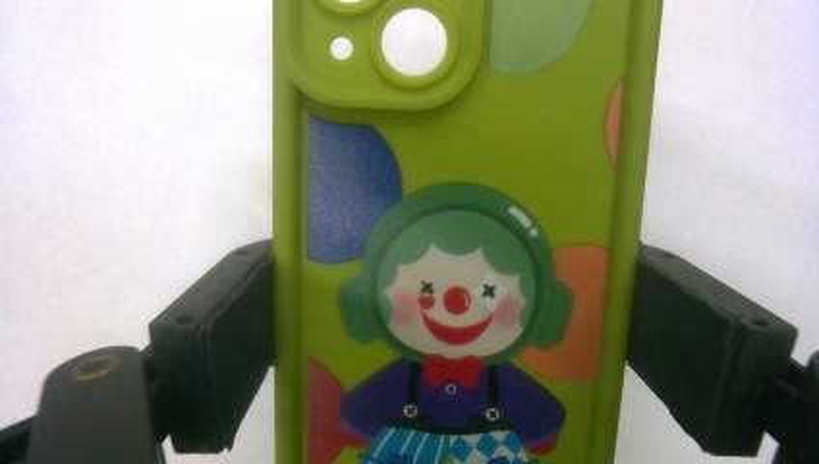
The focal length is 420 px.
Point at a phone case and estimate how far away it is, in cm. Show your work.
Location: (462, 122)
Edge pixels: (275, 232), (638, 232)
Apparent span = 638 - 275 = 363 px
Physical span ≈ 6.7 cm
Depth = focal length · physical span / apparent span = 420 · 6.7 / 363 = 7.8 cm
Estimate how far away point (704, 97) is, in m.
0.184
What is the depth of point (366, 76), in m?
0.073
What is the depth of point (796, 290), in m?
0.150
